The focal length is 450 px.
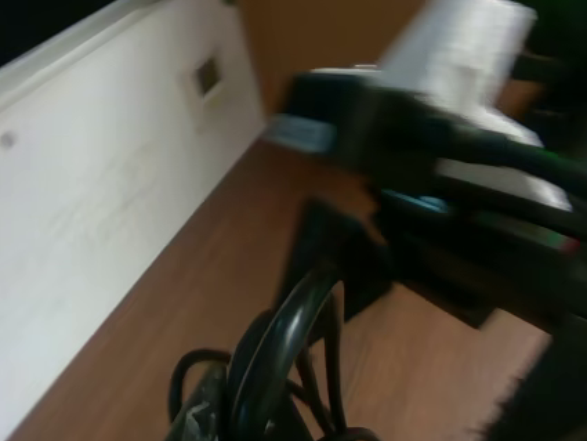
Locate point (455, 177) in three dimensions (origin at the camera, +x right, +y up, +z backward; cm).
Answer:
(5.0, 1.3, -14.7)

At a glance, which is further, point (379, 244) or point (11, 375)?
point (11, 375)

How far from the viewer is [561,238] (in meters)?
0.133

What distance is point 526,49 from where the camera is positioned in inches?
6.57

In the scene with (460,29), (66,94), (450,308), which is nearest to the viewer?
(460,29)

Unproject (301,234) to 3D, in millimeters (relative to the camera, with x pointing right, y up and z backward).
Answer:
(3, -6, -203)

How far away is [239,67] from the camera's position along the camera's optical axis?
0.968m

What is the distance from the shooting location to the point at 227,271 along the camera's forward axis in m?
0.761

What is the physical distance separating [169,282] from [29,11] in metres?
0.931

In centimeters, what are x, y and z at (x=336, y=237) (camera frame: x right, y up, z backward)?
(1.8, -0.7, -20.2)

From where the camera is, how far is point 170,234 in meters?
0.841

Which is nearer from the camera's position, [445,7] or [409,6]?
[445,7]

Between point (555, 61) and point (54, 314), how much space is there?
66.7cm

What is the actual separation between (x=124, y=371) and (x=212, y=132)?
497 millimetres

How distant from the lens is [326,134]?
11.8 cm

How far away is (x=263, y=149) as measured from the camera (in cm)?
104.2

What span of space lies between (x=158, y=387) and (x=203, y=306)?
147 mm

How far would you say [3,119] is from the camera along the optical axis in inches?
20.65

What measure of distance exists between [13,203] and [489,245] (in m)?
0.586

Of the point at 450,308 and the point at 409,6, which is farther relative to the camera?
the point at 409,6

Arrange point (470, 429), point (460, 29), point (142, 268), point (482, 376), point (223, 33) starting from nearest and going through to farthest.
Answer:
point (460, 29)
point (470, 429)
point (482, 376)
point (142, 268)
point (223, 33)

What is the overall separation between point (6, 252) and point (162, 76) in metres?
0.390

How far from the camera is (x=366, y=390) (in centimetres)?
56.5
